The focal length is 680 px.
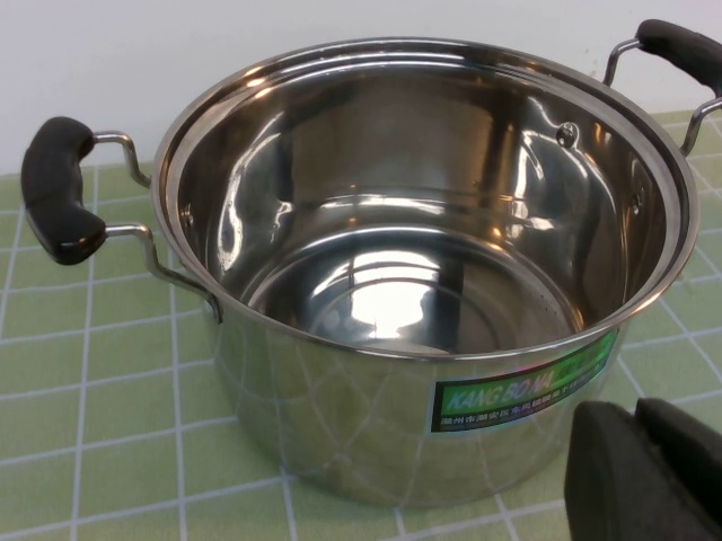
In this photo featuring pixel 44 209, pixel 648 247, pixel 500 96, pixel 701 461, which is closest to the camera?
pixel 701 461

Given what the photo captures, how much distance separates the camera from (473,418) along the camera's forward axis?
25.7 centimetres

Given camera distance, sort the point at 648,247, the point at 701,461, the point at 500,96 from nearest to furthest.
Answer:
the point at 701,461 → the point at 648,247 → the point at 500,96

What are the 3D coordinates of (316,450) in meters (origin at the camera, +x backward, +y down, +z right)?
(-0.292, 0.073, -0.017)

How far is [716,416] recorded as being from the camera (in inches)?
14.55

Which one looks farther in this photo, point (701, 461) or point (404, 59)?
point (404, 59)

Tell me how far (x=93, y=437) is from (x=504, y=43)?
393mm

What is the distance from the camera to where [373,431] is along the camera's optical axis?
10.39 inches

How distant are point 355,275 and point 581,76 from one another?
17.5 centimetres

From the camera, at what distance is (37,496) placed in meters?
0.327

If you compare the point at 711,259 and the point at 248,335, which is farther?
the point at 711,259

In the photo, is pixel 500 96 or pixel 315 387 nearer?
pixel 315 387

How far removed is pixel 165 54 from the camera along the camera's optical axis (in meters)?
0.471

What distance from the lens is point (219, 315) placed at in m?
0.268

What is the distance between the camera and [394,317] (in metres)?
0.417

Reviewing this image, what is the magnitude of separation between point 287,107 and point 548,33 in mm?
245

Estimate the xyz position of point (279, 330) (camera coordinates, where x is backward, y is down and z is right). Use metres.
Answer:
(-0.230, 0.017, -0.026)

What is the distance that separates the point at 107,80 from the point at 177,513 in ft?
1.005

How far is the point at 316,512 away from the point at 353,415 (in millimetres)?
86

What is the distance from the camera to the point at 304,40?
0.484 metres

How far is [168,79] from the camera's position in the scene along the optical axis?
48.4 centimetres

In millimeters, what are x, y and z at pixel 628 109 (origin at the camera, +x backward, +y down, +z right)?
(-340, -84, 135)

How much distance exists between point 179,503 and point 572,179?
26.3 cm
